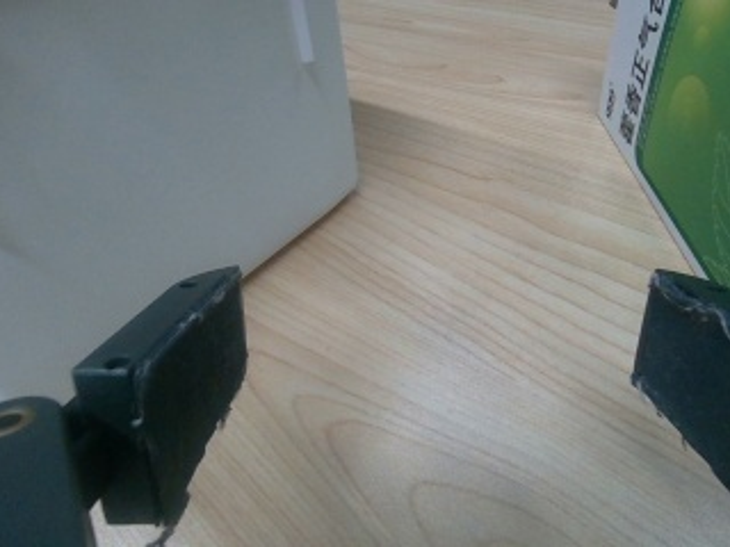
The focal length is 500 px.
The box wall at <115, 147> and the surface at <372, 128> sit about 15.9 cm from each other.
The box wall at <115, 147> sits 13.3 cm from the camera.
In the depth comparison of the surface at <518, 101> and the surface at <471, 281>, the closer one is the surface at <471, 281>.
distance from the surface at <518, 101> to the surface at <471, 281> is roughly 14.4 cm
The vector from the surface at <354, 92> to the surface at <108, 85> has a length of 19.8 cm.
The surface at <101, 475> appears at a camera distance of 6.6 cm.
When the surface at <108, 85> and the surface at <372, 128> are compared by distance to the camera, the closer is the surface at <108, 85>.
